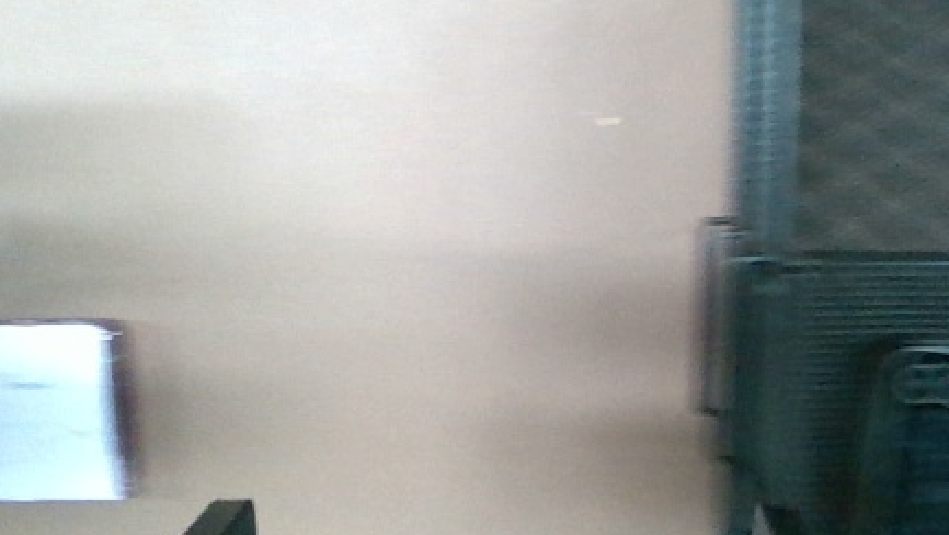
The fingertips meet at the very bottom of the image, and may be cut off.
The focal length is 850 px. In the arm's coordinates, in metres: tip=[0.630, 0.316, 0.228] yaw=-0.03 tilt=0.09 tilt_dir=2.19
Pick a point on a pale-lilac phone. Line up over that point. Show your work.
Pale-lilac phone: pixel (40, 408)
Spot straight below the gripper: (569, 325)
Offset right in the picture: about -0.249 m
Offset up in the picture: about -0.037 m
Picture right, in the arm's axes = (cos(yaw), sin(yaw)) = (cos(-0.03), sin(-0.03)) = (1.000, -0.030)
Picture up, in the arm's axes = (-sin(yaw), cos(yaw)) = (0.030, 1.000)
Move = offset right * picture right + offset up * picture up = -0.249 * (1.000, -0.030) + (-0.037) * (0.030, 1.000) = (-0.250, -0.030) m
New position = tip + move = (0.630, 0.316) + (-0.250, -0.030) = (0.380, 0.286) m
Length of the move = sqrt((-0.250)^2 + (-0.030)^2) = 0.252 m
Already lined up (within 0.02 m)? 0.252 >= 0.02, so no
